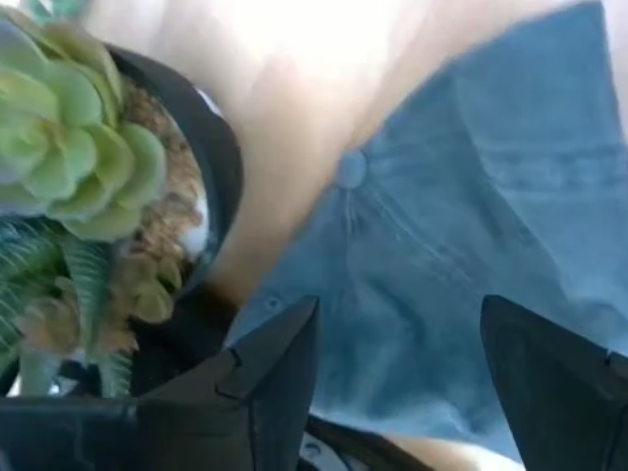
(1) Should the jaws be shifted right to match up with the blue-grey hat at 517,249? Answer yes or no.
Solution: Yes
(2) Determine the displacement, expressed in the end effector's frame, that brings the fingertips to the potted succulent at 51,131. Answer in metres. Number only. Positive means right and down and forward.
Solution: [-0.10, -0.04, 0.03]
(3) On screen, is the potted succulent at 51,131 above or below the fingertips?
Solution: Above
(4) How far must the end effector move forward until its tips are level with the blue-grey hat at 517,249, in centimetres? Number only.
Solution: 4
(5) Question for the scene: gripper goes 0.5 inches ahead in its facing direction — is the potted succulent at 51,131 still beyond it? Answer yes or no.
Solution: Yes
